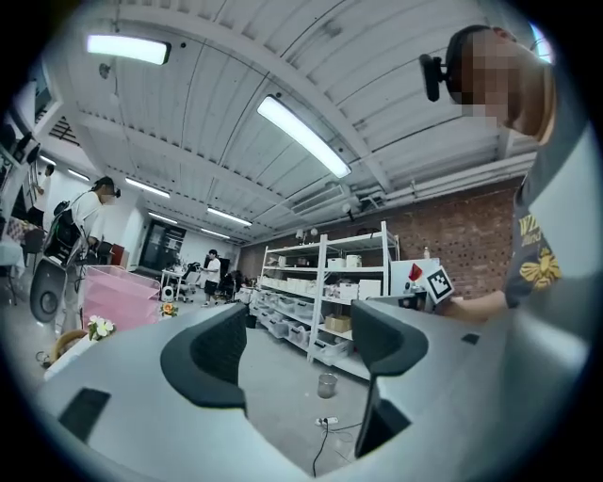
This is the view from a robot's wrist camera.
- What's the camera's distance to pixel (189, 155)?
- Looks like 183.9 cm.
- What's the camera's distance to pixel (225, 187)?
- Looks like 284.3 cm.
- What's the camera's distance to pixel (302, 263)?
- Looks like 266.4 cm.
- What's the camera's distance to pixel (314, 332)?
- Looks like 183.0 cm.
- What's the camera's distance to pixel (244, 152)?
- Looks like 191.0 cm.
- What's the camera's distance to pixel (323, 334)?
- Looks like 190.5 cm.
